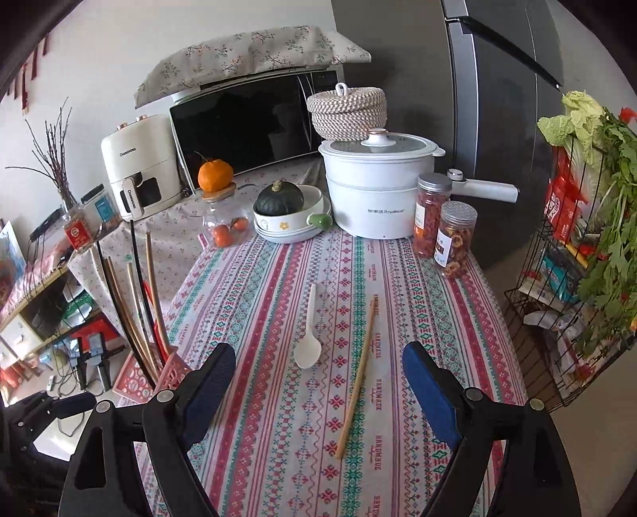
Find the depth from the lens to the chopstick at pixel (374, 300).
362 mm

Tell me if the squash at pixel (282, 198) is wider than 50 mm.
yes

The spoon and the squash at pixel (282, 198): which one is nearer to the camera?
the spoon

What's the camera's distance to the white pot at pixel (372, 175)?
365 mm

